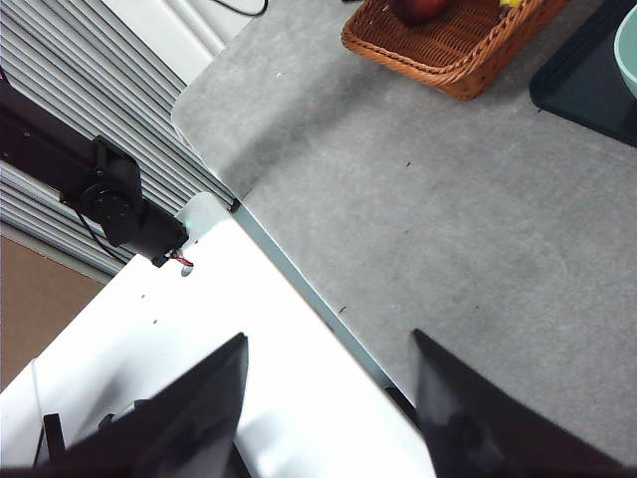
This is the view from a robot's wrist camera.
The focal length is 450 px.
> How much further along its pointing direction must the tool tip go to reach the level of the dark tray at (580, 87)?
It's 298 millimeters.
> Relative to my fingertips, how far to the side is the dark tray?
For the dark tray: 215 millimeters to the right.
